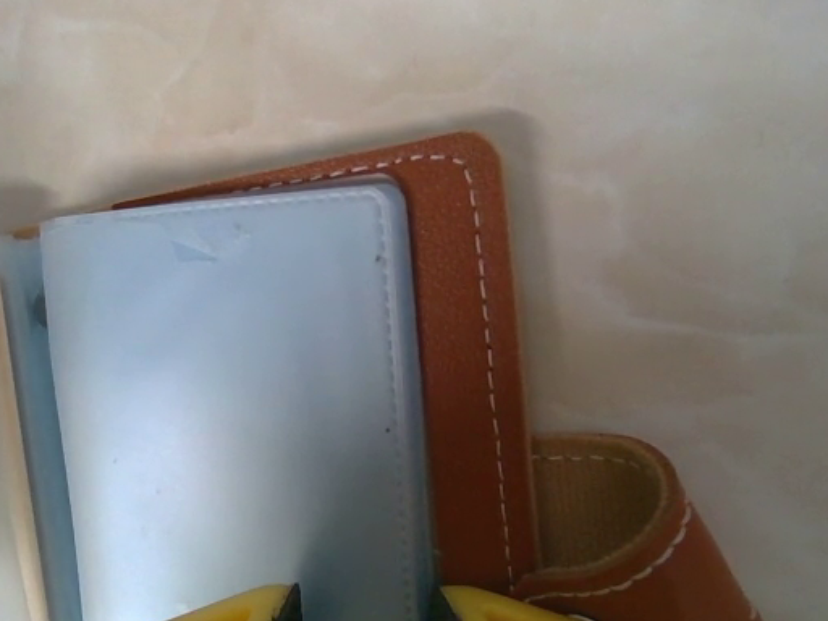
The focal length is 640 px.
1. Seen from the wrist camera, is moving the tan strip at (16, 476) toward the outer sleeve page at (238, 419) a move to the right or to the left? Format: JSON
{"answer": "right"}
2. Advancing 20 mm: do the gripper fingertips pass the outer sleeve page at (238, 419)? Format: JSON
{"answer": true}
